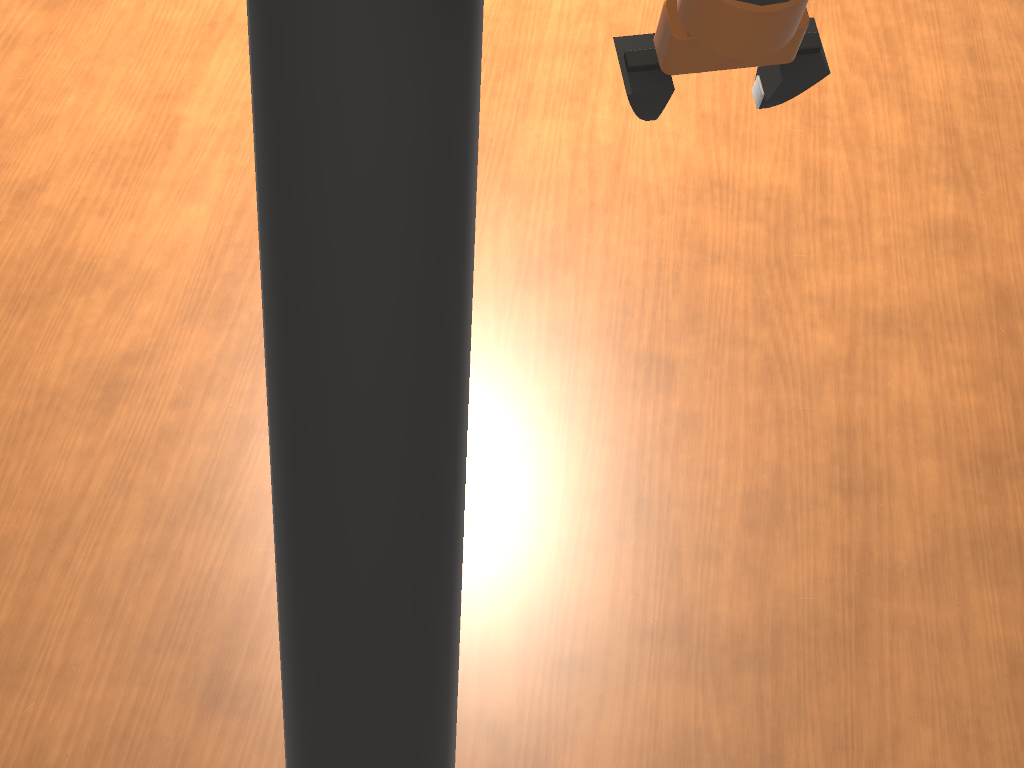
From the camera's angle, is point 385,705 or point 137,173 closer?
point 385,705

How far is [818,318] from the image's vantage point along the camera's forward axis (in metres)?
1.307

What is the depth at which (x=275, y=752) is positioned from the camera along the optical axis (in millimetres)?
1010

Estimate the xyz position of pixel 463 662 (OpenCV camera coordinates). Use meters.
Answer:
(-0.031, 0.179, 1.060)

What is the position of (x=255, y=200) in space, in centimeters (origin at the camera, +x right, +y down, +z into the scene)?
(-22.1, -15.8, 142.1)

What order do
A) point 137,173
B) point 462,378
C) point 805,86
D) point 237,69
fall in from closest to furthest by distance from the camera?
point 462,378, point 805,86, point 137,173, point 237,69

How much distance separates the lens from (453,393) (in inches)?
19.11

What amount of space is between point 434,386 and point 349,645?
101 mm

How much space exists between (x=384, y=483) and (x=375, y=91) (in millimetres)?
127

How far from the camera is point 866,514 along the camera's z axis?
45.42 inches

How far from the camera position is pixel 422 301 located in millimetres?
455

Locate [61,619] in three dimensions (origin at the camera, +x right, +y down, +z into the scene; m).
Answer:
(-0.297, 0.155, 1.086)

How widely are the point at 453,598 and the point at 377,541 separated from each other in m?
0.051

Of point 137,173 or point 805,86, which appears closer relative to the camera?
point 805,86

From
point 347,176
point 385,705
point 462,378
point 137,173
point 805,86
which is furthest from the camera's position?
point 137,173

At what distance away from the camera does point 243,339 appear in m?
1.289

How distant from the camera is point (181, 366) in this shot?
126.6 cm

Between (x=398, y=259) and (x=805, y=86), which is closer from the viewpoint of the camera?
(x=398, y=259)

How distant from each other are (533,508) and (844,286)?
35.3cm

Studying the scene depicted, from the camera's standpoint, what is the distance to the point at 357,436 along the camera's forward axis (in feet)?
1.563

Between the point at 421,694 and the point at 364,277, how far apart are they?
167 millimetres

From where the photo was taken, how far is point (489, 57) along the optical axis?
1.589m

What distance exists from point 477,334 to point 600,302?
10.6 centimetres
